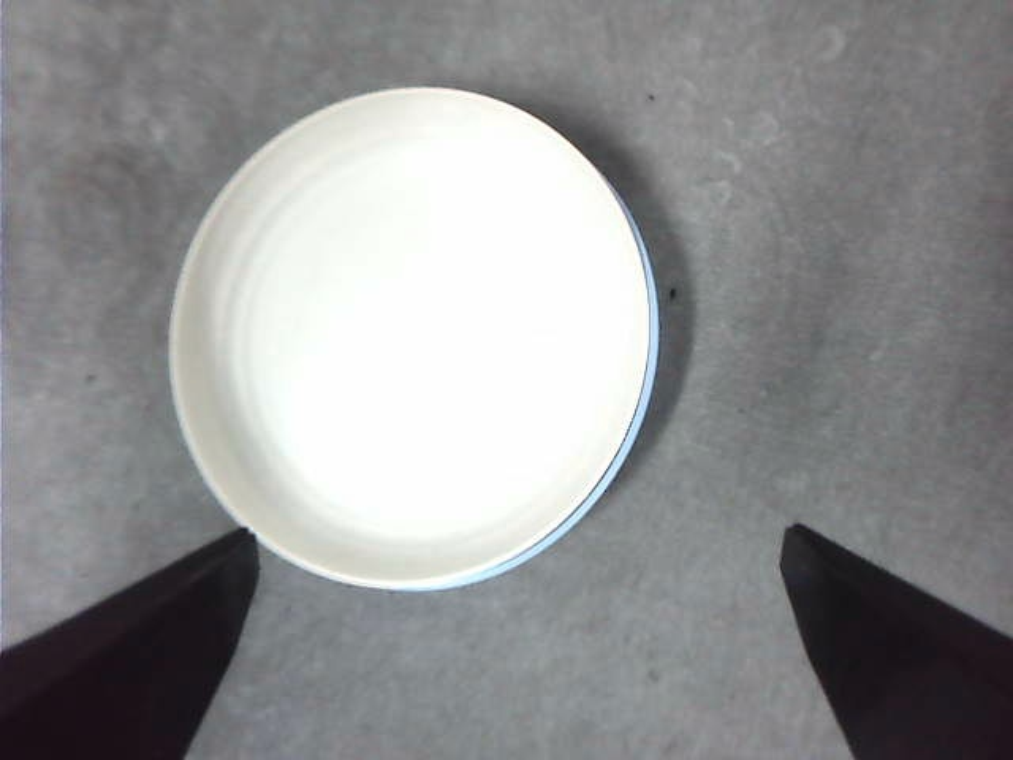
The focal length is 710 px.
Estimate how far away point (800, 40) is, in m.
0.29
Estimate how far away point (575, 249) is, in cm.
29.9
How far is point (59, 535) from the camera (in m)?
0.36
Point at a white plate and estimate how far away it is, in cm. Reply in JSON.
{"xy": [413, 336], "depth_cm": 31.8}
